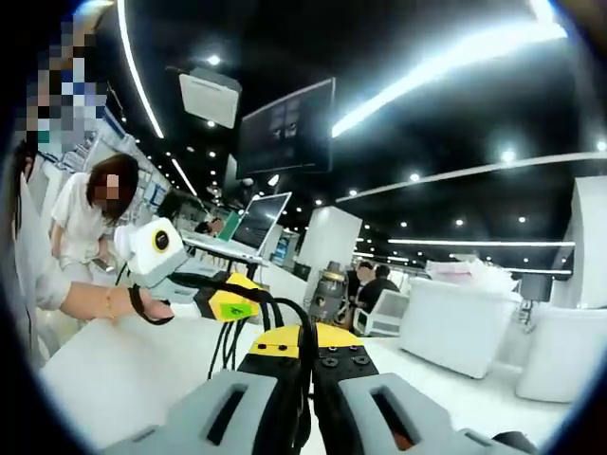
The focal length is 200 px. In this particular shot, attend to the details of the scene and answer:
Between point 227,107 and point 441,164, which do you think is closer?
point 227,107

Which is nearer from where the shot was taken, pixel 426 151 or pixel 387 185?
pixel 426 151

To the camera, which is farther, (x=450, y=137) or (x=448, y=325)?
(x=450, y=137)

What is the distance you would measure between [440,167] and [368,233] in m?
3.570

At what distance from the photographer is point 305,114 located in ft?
2.165

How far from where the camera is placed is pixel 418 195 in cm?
371.6

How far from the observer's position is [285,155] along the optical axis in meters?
0.737

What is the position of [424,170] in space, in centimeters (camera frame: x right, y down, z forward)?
(186.9, -97.9, 294.8)

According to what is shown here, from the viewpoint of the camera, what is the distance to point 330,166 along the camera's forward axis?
623 millimetres

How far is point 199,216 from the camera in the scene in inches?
227.90

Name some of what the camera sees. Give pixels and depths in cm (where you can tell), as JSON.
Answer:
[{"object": "cable", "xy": [305, 326]}, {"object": "open laptop", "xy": [261, 223], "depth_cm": 72.6}, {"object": "desktop", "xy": [123, 370]}]

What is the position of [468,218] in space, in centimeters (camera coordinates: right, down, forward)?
(344.1, -20.6, 353.4)

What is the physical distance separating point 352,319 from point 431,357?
2156mm

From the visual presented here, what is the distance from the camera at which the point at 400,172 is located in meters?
3.299

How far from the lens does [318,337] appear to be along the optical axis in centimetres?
9.0

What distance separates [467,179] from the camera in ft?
8.554

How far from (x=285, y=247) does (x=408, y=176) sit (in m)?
4.050

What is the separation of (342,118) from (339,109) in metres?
0.346
